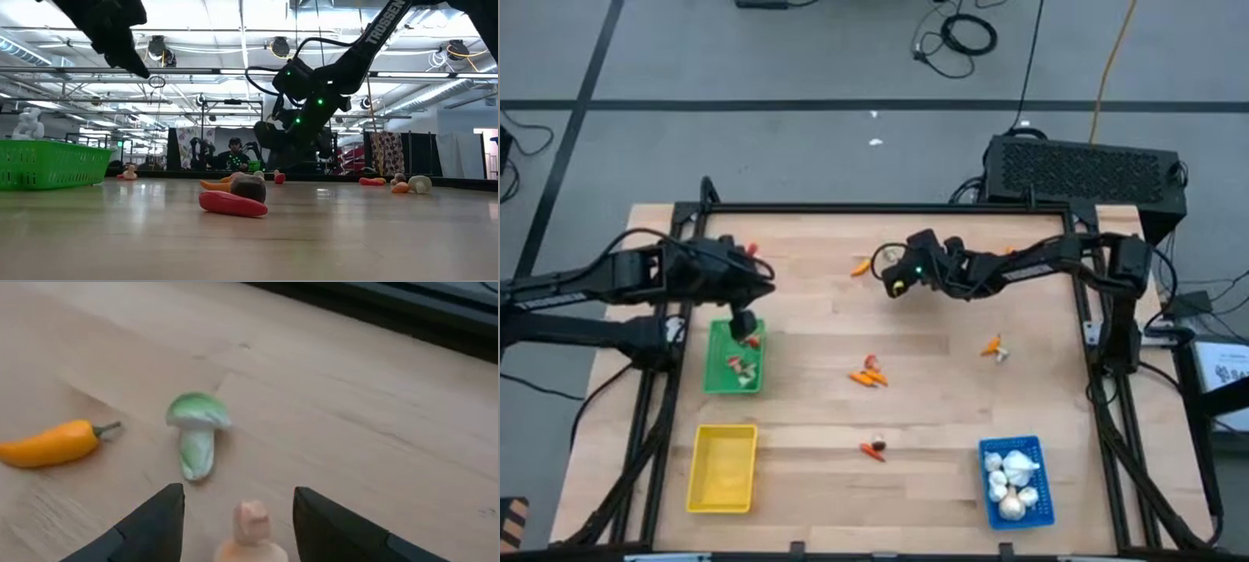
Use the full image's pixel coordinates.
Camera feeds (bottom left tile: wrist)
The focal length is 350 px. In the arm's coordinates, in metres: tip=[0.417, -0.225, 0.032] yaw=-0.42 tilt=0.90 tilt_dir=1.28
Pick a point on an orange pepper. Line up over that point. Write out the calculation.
Orange pepper: at (48, 445)
Going straight down, the gripper lands at: (248, 523)
Offset right in the image ≈ -0.087 m
Offset up in the image ≈ 0.037 m
Image right, in the arm's axes = (cos(yaw), sin(yaw)) = (cos(-0.42), sin(-0.42)) = (0.913, -0.408)
Image up, in the arm's axes = (-sin(yaw), cos(yaw)) = (0.408, 0.913)
Move = offset right × image right + offset up × image up = -0.087 × (0.913, -0.408) + 0.037 × (0.408, 0.913) = (-0.064, 0.069) m
Target = tip + move = (0.417, -0.225) + (-0.064, 0.069) = (0.353, -0.156) m
Length of the move = √((-0.064)² + 0.069²) = 0.094 m
Lined up before the move (within 0.02 m)? 0.094 ≥ 0.02, so no
